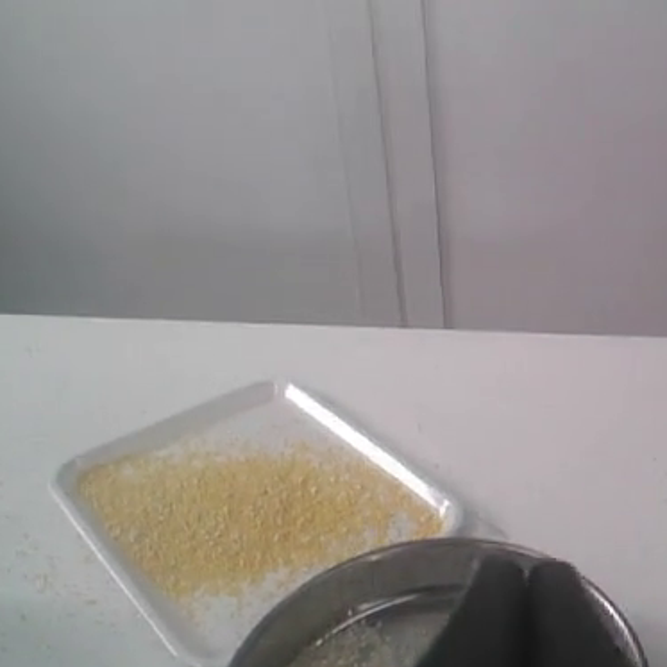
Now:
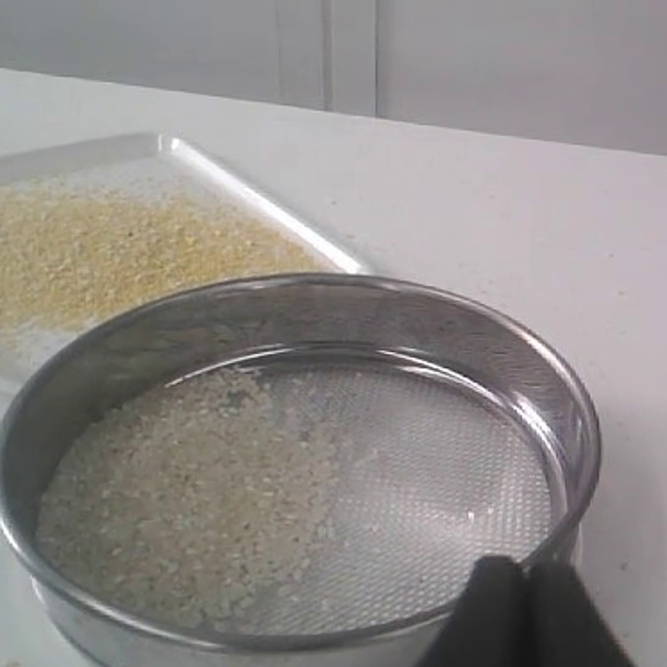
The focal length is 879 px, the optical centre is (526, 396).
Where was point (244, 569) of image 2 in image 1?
out of view
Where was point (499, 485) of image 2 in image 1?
out of view
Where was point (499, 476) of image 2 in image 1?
out of view
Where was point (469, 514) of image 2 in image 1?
out of view
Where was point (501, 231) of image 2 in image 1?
[562, 444]
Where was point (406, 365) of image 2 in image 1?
hidden
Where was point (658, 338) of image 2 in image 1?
out of view
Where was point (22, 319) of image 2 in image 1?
[195, 590]
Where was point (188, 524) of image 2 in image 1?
out of view
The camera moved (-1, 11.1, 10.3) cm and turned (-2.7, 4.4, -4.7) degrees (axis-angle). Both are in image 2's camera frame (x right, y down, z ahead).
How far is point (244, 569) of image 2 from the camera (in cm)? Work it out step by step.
In image 1: out of view, so can't triangulate
Depth by eye ≈ 32.5 cm
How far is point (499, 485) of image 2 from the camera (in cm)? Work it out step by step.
In image 1: out of view, so can't triangulate
Depth by eye ≈ 37.6 cm
